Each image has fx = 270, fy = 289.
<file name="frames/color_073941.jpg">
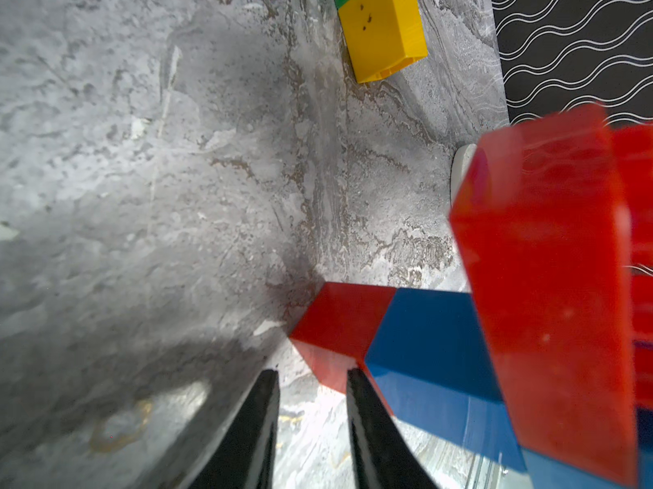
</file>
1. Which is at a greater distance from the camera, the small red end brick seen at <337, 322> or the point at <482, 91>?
point at <482, 91>
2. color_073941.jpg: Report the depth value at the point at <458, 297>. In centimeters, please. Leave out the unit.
9.3
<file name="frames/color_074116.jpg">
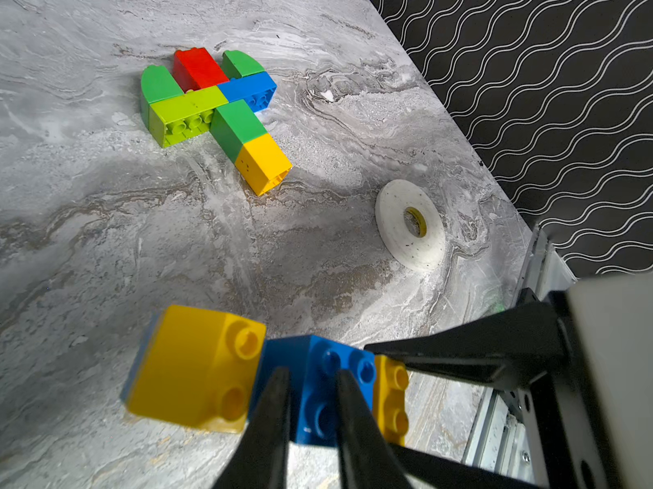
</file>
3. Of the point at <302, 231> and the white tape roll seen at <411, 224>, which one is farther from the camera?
white tape roll seen at <411, 224>
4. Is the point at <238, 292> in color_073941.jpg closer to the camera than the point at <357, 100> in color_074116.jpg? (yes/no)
yes
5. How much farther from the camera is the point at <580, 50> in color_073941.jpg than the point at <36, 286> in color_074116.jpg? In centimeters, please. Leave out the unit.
29.2
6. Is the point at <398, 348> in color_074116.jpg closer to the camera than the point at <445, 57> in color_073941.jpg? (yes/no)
yes
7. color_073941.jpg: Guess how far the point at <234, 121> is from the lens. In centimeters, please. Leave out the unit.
10.1
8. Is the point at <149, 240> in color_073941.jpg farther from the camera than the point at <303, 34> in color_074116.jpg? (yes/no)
no
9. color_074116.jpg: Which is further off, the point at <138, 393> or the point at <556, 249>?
point at <556, 249>
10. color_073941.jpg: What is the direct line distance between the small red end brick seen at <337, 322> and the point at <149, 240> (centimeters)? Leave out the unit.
7.2
